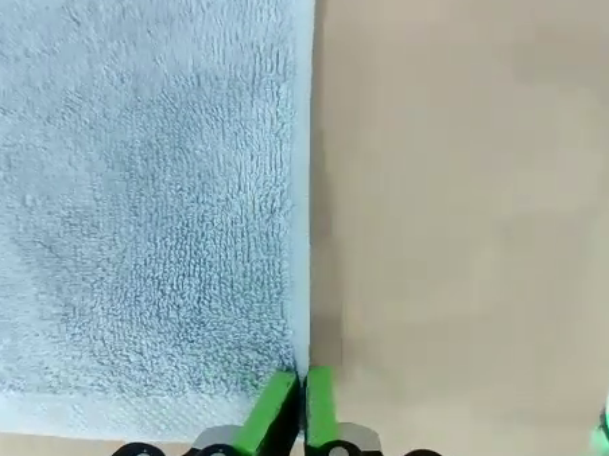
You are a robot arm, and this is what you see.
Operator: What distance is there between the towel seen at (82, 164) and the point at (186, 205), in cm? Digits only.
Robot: 3.6
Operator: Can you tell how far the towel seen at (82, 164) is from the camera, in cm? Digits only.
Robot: 14.0
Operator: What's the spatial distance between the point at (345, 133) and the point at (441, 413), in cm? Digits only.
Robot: 11.3
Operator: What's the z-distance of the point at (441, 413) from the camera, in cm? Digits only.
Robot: 17.7
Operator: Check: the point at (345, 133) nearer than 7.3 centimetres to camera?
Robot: No.
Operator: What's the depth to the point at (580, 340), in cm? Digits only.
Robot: 17.5
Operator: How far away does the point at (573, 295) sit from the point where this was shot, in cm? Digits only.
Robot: 16.8
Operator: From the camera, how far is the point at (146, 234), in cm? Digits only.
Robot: 14.6
